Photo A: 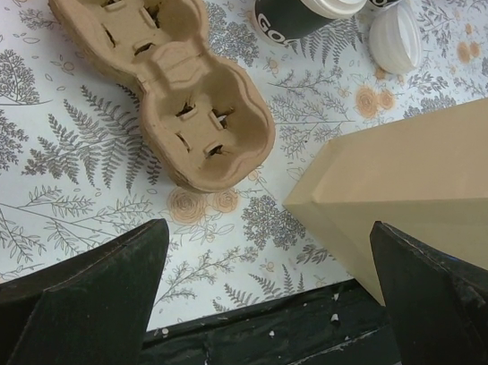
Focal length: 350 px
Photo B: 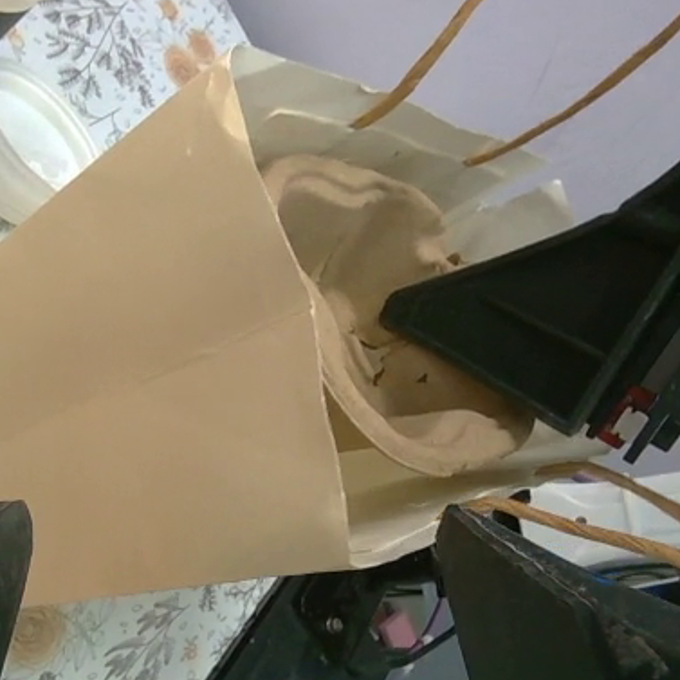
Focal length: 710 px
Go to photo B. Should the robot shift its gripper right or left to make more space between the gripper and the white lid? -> right
